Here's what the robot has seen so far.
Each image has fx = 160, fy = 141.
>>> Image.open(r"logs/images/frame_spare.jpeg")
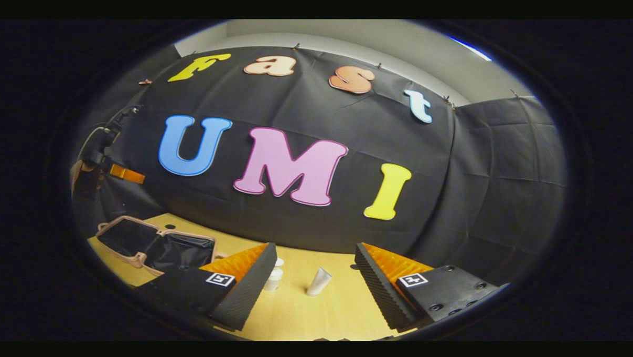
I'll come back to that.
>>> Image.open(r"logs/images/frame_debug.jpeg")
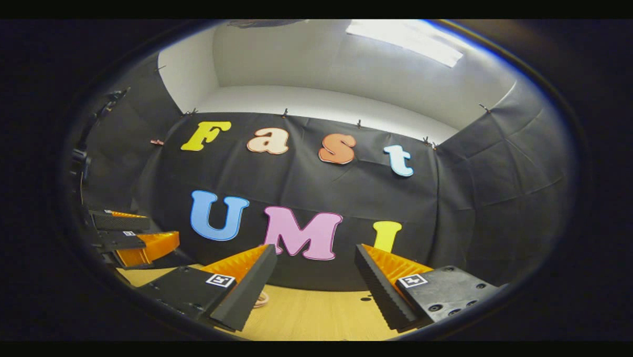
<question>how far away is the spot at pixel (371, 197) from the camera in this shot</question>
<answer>78.0 centimeters.</answer>
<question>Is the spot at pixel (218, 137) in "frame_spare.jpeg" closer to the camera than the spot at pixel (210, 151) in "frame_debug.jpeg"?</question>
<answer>Yes.</answer>
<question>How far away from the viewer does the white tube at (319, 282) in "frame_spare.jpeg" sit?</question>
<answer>35.6 centimeters.</answer>
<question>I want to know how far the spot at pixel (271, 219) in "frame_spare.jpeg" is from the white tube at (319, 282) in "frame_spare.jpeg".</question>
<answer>34.7 centimeters.</answer>
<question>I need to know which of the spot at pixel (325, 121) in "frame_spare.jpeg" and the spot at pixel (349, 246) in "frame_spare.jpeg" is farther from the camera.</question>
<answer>The spot at pixel (349, 246) in "frame_spare.jpeg".</answer>
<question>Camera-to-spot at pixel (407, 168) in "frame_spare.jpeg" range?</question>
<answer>64.3 centimeters.</answer>
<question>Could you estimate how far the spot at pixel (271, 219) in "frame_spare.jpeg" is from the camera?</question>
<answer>60.6 centimeters.</answer>
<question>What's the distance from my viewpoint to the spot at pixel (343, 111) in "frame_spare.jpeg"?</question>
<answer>56.7 centimeters.</answer>
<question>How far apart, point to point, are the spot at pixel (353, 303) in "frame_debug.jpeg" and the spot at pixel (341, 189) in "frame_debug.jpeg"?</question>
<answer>71.6 centimeters.</answer>
